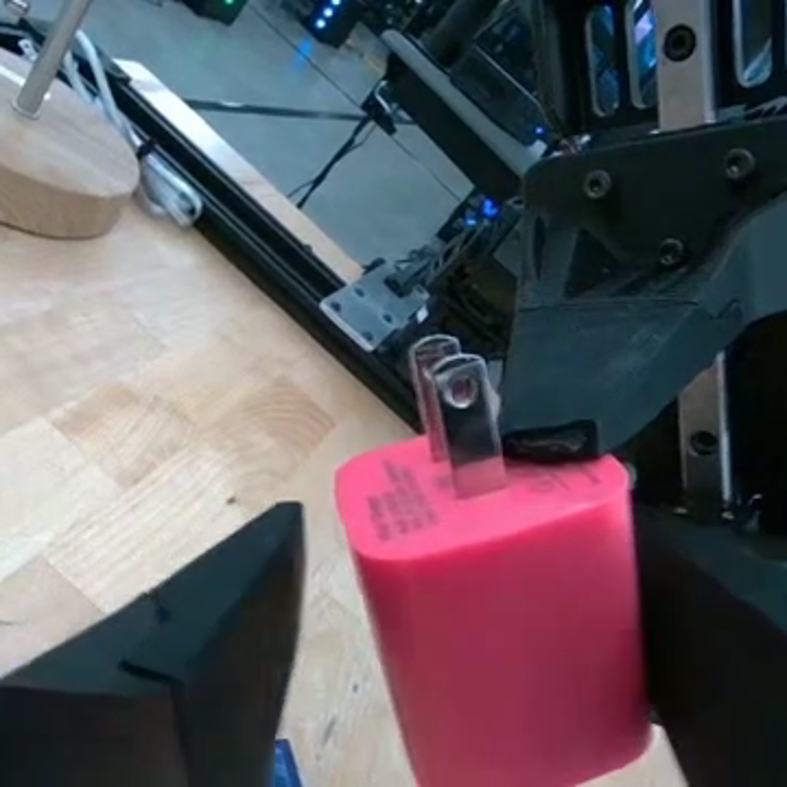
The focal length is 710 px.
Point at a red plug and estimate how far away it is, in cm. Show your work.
Position in the image: (490, 543)
Opposite edges: (359, 574), (633, 549)
Span in pixels = √((633 − 359)² + (574 − 549)²) = 275 px
True span ≈ 3.2 cm
Distance = focal length × true span ÷ span in pixels = 710 × 3.2 ÷ 275 = 8.3 cm
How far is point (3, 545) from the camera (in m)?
0.246
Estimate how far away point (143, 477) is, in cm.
31.0
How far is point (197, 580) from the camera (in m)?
0.079
